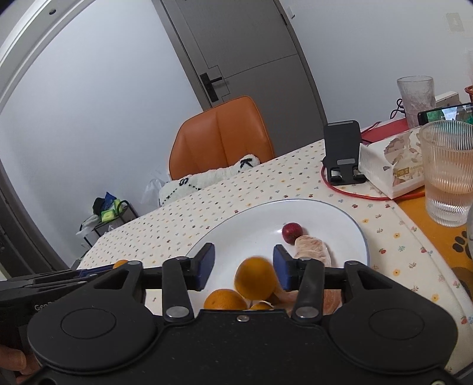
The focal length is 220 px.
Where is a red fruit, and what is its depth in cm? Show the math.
Position in the image: (292, 232)
Endpoints: (284, 240), (299, 224)
Size in pixels = √((299 − 284)² + (240 − 224)²) = 22 px
Actual size ≈ 2.4 cm
Depth = focal length × actual size ÷ size in pixels = 220 × 2.4 ÷ 22 = 24.0 cm
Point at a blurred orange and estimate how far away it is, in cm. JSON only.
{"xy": [256, 278], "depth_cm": 15.1}
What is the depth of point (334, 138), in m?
0.338
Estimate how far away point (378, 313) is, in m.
0.049
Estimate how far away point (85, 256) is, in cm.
49.4
